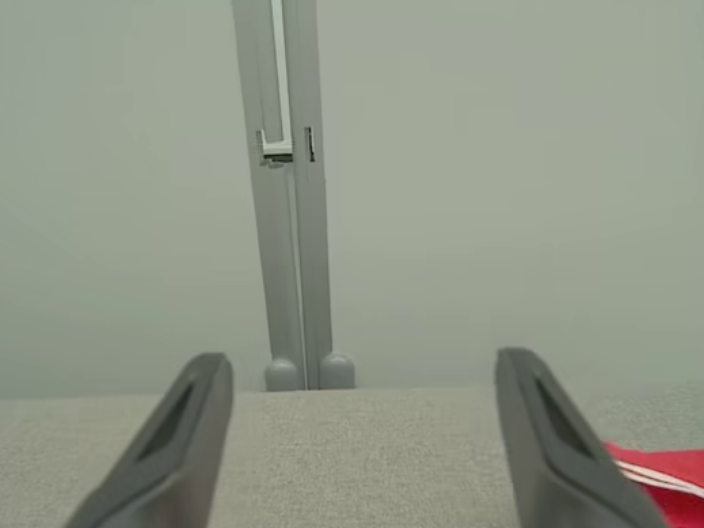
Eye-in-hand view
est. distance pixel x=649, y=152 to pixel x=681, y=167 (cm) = 3.9
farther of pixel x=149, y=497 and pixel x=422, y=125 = pixel x=422, y=125
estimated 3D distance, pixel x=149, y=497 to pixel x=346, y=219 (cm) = 64.5
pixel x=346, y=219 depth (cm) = 72.0
